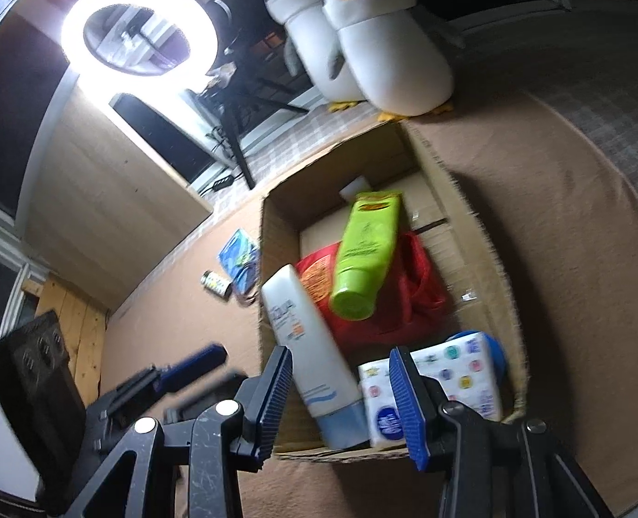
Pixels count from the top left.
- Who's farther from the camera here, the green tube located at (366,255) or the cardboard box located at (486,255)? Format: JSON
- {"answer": "green tube"}
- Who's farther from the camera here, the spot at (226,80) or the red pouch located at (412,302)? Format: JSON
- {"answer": "spot at (226,80)"}
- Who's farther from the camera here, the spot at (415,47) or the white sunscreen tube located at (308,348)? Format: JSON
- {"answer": "spot at (415,47)"}
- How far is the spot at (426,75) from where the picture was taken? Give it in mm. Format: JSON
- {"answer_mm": 258}
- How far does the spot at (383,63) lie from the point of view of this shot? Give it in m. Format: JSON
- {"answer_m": 0.259}
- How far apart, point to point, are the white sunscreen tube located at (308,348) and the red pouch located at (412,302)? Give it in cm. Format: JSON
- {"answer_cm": 7.8}
